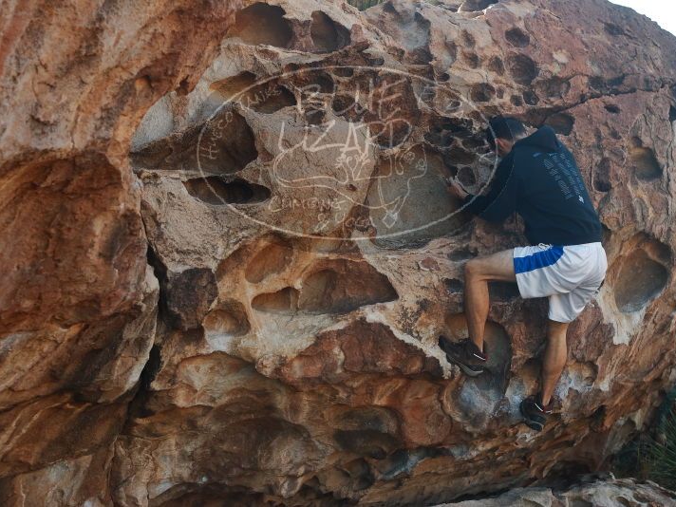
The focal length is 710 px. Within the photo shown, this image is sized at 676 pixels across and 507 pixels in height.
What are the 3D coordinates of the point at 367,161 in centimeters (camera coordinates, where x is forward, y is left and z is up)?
(490, -21, 63)

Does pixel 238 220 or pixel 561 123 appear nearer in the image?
pixel 238 220

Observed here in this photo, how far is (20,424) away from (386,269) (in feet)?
7.84

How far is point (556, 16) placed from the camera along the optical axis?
262 inches

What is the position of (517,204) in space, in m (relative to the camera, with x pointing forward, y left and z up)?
(5.06, -1.28, 0.35)

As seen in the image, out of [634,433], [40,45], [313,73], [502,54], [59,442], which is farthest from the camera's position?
[634,433]

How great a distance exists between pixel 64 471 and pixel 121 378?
0.87 meters

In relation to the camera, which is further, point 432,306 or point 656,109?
point 656,109

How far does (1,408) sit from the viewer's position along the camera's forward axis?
367 centimetres

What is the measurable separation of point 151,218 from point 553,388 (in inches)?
124

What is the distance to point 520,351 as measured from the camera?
5.10m

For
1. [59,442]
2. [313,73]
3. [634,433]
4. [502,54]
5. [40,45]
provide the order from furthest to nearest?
[634,433] > [502,54] > [313,73] > [59,442] > [40,45]

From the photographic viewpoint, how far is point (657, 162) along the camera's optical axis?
6163mm

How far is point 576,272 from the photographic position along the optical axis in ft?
15.9

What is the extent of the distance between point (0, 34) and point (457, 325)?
3.41 m

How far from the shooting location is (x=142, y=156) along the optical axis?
465 centimetres

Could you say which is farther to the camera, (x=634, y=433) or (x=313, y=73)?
(x=634, y=433)

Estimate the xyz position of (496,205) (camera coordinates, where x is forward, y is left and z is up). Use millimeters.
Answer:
(5058, -1128, 342)

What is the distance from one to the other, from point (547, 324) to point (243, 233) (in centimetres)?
236

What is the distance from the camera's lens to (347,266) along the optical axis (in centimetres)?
469

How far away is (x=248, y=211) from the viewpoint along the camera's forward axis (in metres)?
4.35

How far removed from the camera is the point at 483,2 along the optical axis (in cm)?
735

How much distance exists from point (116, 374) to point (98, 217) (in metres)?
1.02
